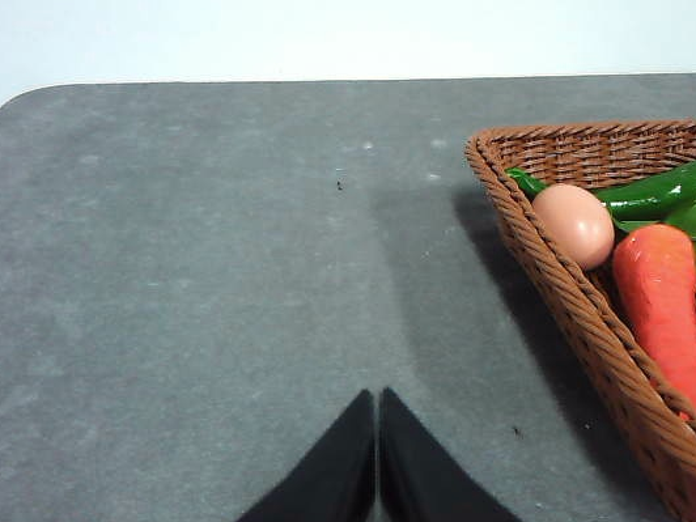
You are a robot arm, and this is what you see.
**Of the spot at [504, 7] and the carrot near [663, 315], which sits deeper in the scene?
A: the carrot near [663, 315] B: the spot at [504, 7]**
B

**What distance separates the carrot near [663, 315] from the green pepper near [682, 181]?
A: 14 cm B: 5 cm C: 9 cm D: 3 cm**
A

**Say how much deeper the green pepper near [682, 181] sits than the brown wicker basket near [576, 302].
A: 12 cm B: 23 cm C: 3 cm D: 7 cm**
A

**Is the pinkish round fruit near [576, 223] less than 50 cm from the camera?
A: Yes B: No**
A

